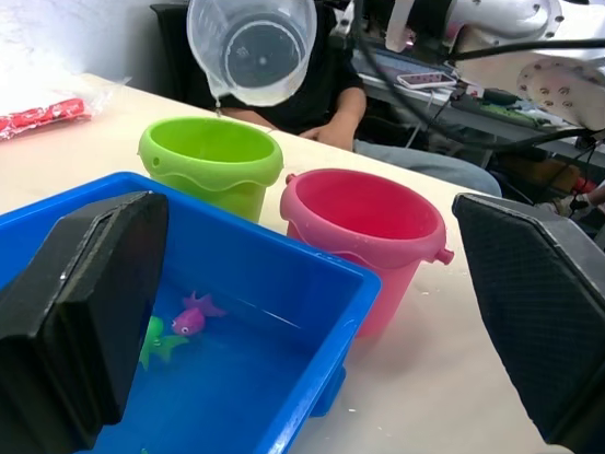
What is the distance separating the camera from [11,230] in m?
0.228

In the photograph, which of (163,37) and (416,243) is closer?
(416,243)

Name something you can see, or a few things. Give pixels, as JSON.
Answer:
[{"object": "clear cup", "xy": [252, 33]}]

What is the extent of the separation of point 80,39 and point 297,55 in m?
0.644

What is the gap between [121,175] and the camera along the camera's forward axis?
11.33 inches

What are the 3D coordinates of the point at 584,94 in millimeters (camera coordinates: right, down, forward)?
(184, -86, 282)

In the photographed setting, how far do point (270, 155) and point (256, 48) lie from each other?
80 mm

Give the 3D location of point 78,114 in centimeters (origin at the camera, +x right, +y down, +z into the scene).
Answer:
(-30.5, -15.3, 56.6)

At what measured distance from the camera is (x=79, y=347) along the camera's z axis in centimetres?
5.9

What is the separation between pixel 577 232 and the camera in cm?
7.1

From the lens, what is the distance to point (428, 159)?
853 mm

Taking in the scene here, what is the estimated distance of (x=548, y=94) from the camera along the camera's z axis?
29.4 centimetres

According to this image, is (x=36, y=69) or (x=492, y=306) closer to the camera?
(x=492, y=306)

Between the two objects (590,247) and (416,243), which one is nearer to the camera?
(590,247)

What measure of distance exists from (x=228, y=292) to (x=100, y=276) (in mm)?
221

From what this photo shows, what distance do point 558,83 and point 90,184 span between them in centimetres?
31.4

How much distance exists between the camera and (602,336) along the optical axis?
2.28 inches

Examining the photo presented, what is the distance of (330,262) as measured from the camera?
24.5cm
